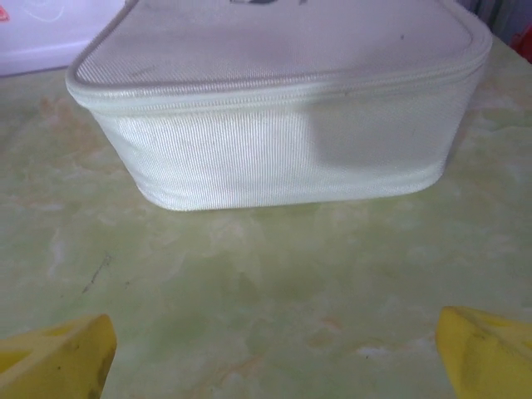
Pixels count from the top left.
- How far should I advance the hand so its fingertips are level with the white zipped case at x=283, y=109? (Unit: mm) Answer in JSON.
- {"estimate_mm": 98}
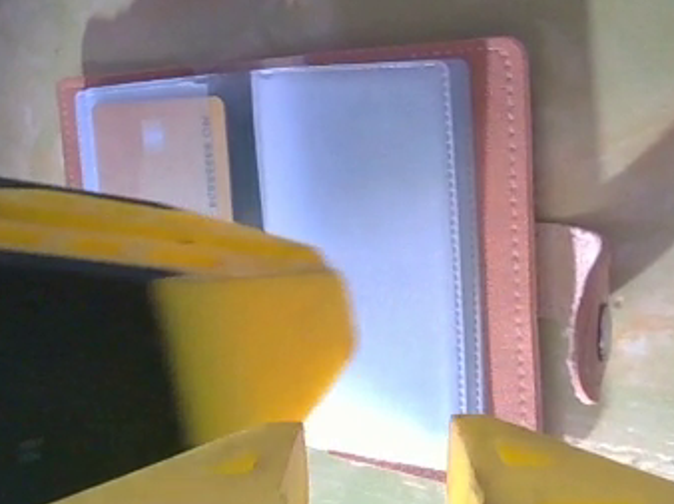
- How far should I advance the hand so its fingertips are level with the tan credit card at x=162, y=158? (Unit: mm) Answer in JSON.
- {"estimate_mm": 130}
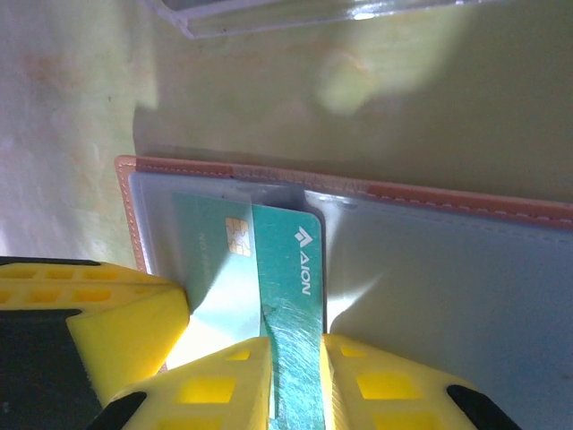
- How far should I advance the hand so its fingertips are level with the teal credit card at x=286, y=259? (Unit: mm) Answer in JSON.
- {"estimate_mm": 10}
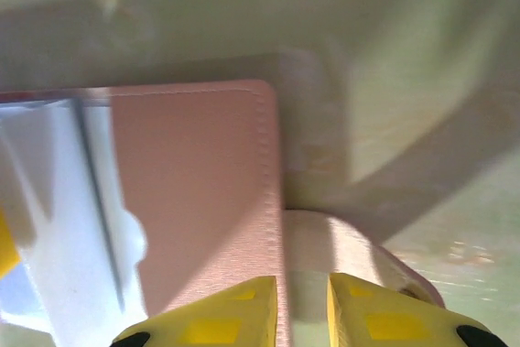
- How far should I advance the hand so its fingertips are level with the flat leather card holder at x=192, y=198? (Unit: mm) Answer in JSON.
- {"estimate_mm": 32}
